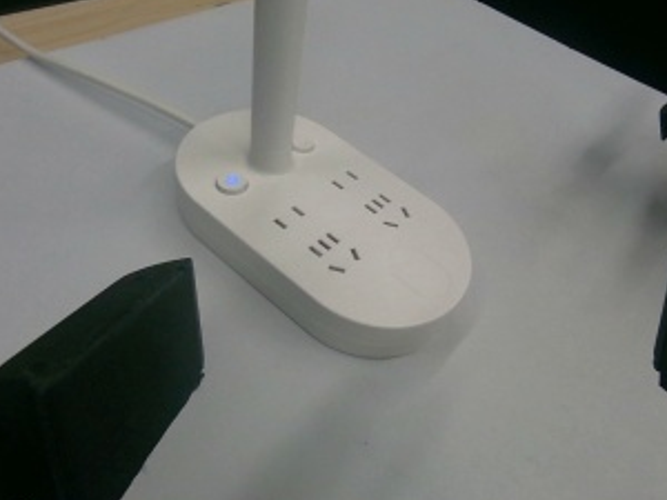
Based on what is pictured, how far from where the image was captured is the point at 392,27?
0.473 metres

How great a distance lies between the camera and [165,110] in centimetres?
31.1

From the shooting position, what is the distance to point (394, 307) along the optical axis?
0.221 metres

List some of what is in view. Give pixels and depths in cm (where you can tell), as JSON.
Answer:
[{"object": "white table", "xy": [581, 112], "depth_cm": 43.0}, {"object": "white cable", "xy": [92, 81]}, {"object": "blue light", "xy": [234, 183], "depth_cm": 25.5}, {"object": "white tube", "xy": [279, 70], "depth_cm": 22.2}]

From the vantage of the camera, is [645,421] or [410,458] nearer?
[410,458]

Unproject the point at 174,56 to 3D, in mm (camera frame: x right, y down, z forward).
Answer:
(-120, -148, 380)

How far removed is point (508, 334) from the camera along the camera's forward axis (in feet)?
0.850

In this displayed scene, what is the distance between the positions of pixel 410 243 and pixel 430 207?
0.031 metres

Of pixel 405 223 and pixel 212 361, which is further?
pixel 405 223

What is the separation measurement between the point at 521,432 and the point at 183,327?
0.194m

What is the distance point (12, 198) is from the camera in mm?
271

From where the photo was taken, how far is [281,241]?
23.9 cm

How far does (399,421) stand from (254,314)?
0.087m

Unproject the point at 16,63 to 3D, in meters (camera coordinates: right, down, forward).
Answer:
(-0.212, -0.126, 0.344)

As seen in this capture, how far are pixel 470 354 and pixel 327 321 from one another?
0.081 m

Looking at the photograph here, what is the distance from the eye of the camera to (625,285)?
0.296 meters

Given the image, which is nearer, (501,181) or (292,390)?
(292,390)

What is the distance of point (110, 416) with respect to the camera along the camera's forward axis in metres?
0.068
